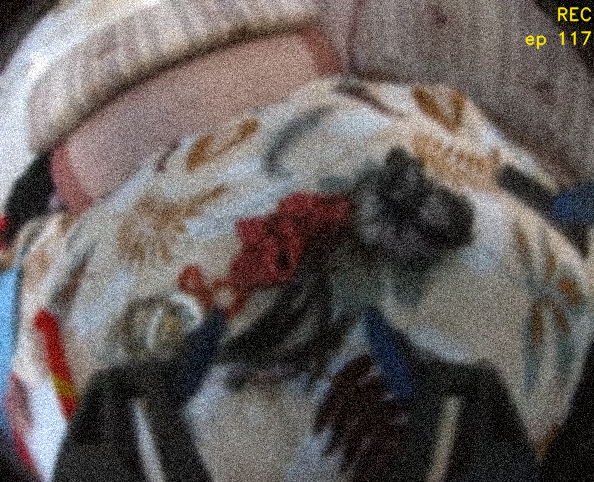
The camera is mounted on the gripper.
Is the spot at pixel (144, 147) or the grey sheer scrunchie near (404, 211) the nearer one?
the grey sheer scrunchie near (404, 211)
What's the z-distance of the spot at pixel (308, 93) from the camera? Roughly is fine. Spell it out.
forty-two centimetres
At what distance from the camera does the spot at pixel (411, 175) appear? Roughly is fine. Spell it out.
fourteen centimetres
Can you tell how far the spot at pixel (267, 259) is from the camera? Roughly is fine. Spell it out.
twelve centimetres
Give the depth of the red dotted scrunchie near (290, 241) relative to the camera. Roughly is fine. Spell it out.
thirteen centimetres
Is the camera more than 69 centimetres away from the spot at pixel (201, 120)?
no
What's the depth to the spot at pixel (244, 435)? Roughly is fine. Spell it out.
ten centimetres
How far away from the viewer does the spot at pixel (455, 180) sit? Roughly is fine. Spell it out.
nineteen centimetres
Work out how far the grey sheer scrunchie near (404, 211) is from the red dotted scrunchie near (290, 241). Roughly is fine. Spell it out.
eight centimetres
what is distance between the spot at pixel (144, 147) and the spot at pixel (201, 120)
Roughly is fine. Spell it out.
fourteen centimetres
